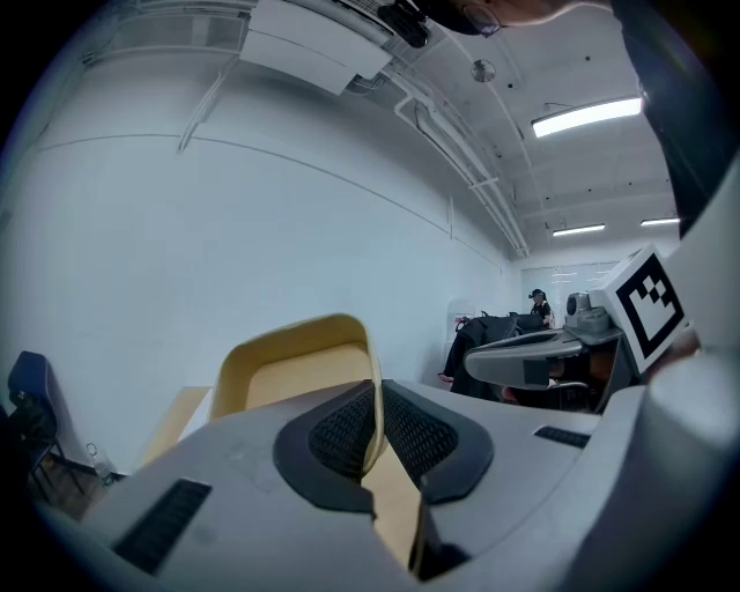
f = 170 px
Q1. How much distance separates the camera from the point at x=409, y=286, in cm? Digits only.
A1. 151.7

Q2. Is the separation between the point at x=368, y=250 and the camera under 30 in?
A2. Nope

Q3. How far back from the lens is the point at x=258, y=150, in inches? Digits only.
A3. 29.7

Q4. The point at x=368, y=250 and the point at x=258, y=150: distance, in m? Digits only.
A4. 0.977

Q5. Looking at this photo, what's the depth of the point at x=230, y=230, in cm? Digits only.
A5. 70.9

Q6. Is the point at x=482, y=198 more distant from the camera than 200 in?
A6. Nope

